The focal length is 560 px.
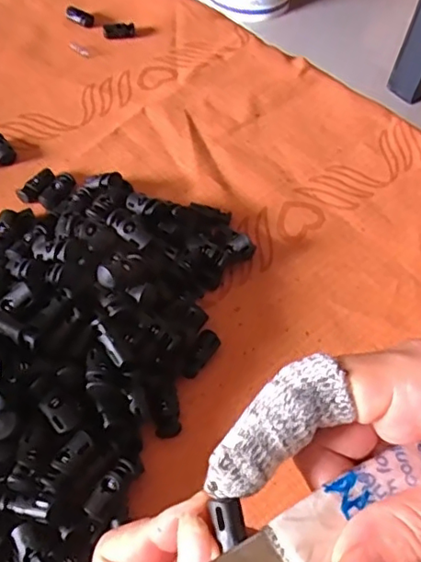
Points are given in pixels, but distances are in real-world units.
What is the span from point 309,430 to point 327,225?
0.219m

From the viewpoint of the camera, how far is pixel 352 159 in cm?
41.0

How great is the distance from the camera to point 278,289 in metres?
0.339

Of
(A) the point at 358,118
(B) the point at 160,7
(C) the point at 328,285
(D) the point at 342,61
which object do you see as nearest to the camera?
(C) the point at 328,285

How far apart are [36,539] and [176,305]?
129 mm

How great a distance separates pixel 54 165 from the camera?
1.276ft

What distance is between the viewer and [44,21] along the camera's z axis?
48.8cm

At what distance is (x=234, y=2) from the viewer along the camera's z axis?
55.10 inches

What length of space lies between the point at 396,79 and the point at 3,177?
1.129 meters

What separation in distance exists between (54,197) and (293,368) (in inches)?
9.15

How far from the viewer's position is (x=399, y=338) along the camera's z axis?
325mm

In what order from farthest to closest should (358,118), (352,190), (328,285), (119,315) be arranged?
(358,118) > (352,190) > (328,285) > (119,315)

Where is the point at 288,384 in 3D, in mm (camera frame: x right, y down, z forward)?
(24, 33, 177)

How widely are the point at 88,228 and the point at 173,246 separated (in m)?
0.049

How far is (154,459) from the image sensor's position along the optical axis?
272 millimetres

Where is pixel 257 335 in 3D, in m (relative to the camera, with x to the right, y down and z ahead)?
(0.027, 0.031, 0.318)

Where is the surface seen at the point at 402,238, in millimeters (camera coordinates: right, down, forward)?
(125, -27, 371)

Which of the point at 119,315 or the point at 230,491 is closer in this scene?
the point at 230,491

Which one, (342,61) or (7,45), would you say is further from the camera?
(342,61)

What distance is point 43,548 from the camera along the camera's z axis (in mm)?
227

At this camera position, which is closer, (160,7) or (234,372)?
(234,372)

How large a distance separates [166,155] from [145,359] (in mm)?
181

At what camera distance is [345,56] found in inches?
65.51
